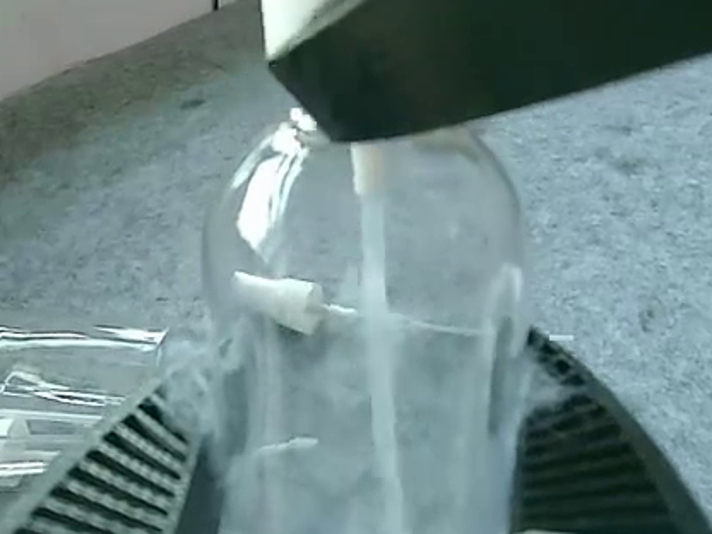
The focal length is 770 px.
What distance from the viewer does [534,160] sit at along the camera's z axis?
0.445m

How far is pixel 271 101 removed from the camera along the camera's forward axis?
52.2 centimetres

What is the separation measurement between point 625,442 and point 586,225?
1.005ft

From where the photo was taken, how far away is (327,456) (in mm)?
107

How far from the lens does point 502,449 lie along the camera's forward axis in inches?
4.06

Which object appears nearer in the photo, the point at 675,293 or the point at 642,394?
the point at 642,394

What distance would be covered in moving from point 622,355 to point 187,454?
0.243 metres

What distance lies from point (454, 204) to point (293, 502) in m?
0.048

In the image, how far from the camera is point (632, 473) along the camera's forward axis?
0.092m

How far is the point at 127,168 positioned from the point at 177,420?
36.4 cm

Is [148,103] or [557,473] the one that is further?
[148,103]

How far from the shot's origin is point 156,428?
0.344 feet

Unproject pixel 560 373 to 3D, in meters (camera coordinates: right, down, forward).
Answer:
(0.028, 0.014, 0.108)

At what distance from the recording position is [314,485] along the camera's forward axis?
0.356ft

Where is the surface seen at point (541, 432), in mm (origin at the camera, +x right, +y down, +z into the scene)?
(23, 21, 100)

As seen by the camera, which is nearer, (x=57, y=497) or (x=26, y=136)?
(x=57, y=497)

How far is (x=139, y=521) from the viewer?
0.090 meters
